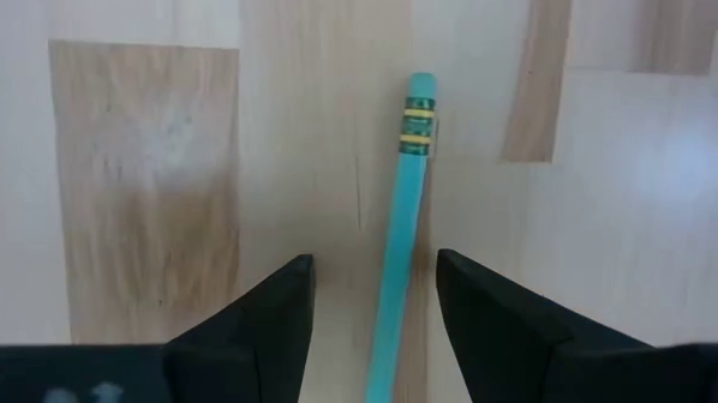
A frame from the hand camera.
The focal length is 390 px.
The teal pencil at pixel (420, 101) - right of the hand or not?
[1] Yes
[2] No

1

